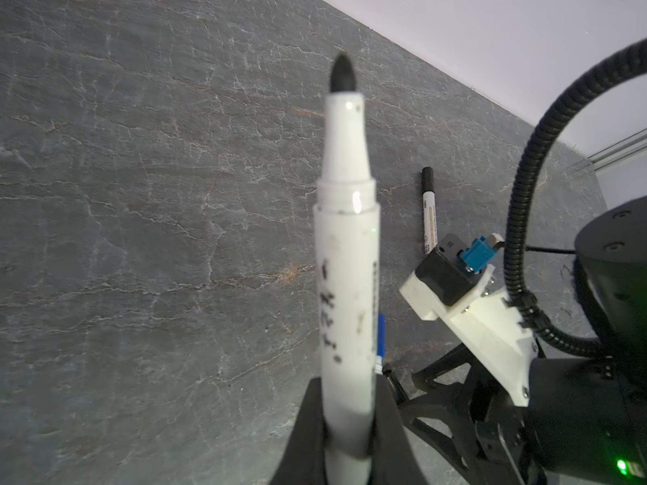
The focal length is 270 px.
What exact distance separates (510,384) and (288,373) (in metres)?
0.148

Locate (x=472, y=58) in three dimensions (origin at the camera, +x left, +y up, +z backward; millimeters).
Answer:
(-251, 289, -438)

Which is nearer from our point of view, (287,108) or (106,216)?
(106,216)

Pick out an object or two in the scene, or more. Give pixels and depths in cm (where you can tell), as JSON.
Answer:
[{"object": "black-capped pen", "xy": [429, 210], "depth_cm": 31.2}, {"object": "uncapped white pen", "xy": [347, 273]}]

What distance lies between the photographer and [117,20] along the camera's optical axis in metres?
0.247

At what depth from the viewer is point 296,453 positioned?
0.058 metres

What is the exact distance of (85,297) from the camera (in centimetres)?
18.3

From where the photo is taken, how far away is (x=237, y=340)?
207 mm

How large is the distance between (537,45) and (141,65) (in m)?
0.556

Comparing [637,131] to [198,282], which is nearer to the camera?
[198,282]

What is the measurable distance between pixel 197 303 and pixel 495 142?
0.490 m

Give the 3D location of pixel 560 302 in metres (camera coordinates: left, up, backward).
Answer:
(-0.347, -0.082, -0.379)

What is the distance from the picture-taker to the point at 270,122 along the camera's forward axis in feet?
0.907

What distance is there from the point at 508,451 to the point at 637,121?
779 mm

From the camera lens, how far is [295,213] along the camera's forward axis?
0.843 ft

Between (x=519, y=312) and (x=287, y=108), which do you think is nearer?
(x=519, y=312)

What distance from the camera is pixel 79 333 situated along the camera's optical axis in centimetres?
17.7

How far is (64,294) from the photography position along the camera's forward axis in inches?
7.08
